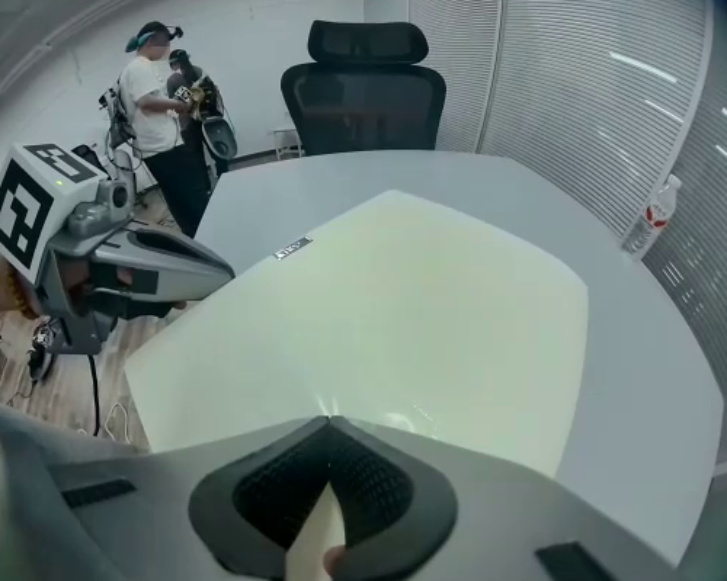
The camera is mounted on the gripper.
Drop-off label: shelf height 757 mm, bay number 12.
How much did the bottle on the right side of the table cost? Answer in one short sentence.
I can't tell the bottle's price from the photo.

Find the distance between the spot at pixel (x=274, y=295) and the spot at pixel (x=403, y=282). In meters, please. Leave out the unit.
0.094

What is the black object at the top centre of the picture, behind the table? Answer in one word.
Chair

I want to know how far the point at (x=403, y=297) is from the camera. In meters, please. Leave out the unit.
0.154

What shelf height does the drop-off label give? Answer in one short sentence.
The label gives a shelf height of 757 mm.

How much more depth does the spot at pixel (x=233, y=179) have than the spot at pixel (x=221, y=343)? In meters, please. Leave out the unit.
0.310

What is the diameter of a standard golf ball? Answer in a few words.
About 43 millimetres

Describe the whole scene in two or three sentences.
A pale sheet or mat lies on a light grey table, with gripper devices in the foreground and at the left. An office seat stands behind the table, and two people wearing equipment stand at the upper left. A clear bottle with a red label is on the right, near a wall of blinds.

